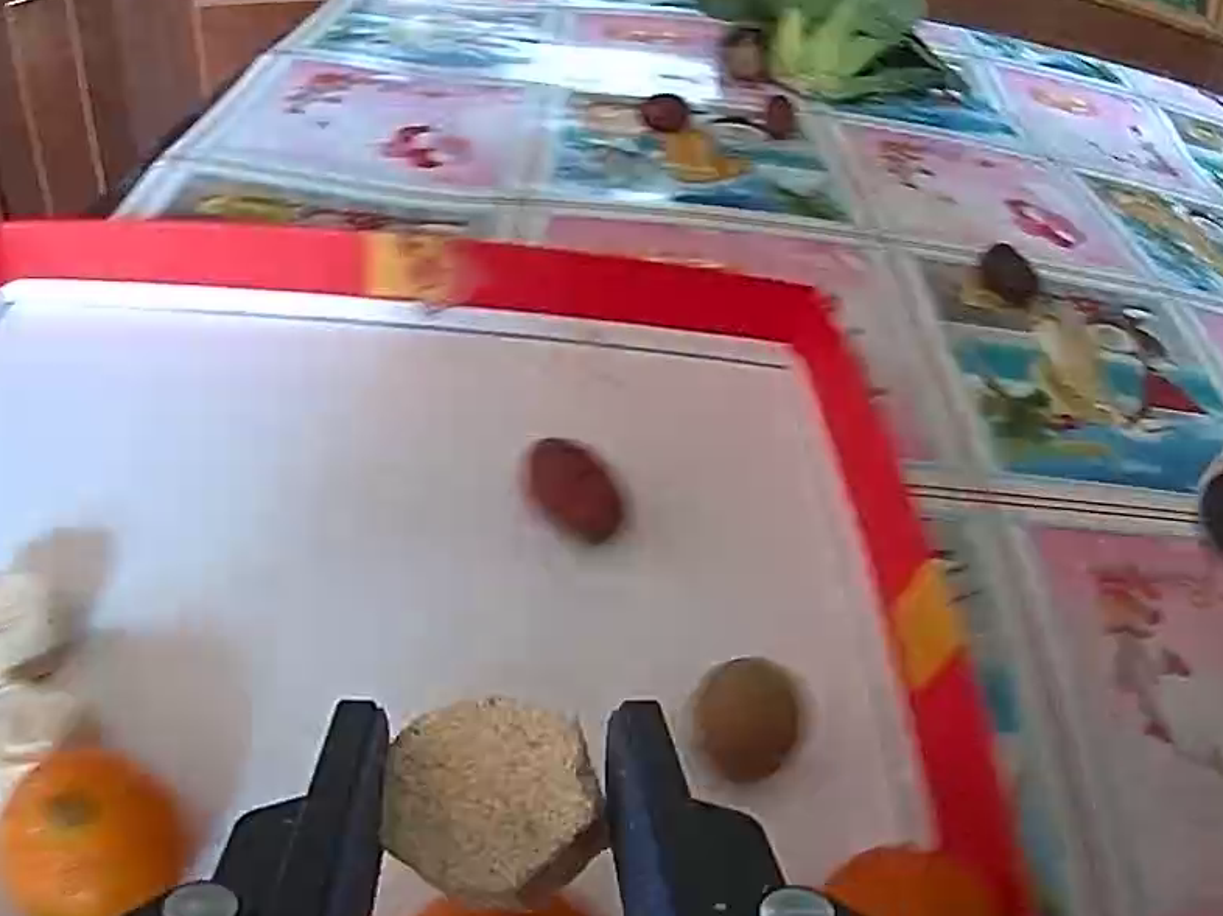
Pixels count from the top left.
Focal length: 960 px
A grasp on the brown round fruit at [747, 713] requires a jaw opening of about 2 centimetres.
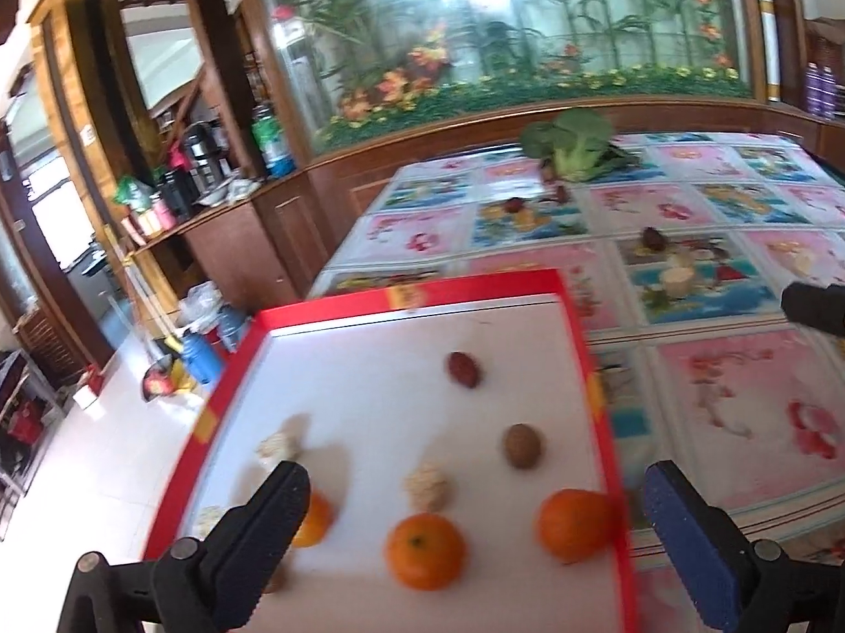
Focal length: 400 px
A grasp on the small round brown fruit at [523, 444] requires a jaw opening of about 2 centimetres.
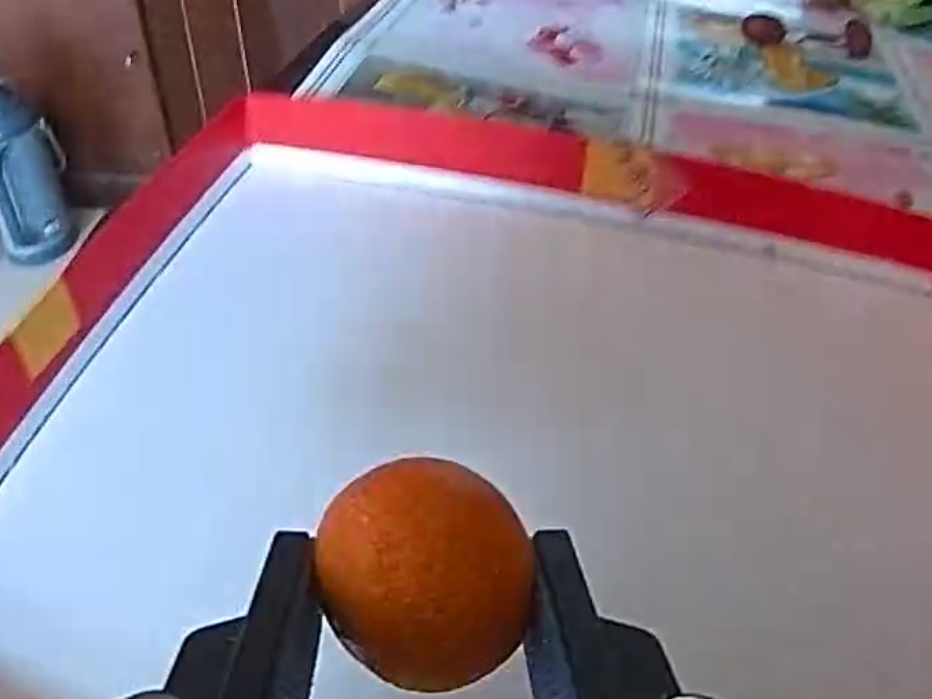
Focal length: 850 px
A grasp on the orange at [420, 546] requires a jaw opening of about 3 centimetres.
